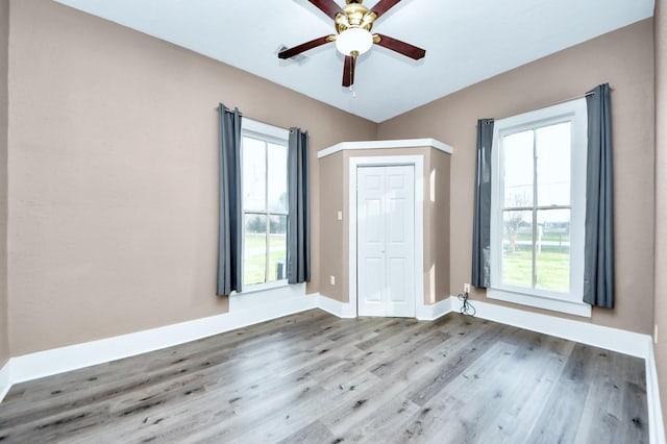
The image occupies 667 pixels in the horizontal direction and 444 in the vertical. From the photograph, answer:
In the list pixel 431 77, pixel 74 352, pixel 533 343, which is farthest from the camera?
pixel 431 77

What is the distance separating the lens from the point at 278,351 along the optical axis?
261cm

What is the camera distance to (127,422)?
167cm

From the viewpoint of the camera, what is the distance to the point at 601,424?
164 centimetres

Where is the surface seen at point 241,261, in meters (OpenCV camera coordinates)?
(-1.10, 0.46, 3.18)

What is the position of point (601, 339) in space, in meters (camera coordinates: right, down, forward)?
(2.64, 1.16, 2.63)

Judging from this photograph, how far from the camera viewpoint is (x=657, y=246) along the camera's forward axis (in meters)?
1.99

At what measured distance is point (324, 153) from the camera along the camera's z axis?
13.0 ft

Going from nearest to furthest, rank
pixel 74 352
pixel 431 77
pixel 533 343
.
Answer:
pixel 74 352, pixel 533 343, pixel 431 77

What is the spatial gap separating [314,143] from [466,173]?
7.32 ft

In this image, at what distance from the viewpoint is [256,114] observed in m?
3.45

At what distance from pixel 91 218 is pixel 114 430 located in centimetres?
172

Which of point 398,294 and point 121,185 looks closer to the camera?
point 121,185

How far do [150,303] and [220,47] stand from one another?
2793mm

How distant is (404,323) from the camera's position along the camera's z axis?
3.31 m

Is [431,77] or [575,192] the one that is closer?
[575,192]

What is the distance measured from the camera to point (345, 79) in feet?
8.55

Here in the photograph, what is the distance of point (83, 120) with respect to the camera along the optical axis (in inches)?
92.9

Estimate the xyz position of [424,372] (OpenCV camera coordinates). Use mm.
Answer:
(757, 1250, 2221)

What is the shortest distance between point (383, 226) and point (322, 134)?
5.71ft

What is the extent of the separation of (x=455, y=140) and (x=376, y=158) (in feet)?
4.11

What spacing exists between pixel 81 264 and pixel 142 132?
1.32 meters

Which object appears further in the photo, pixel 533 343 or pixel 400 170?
pixel 400 170
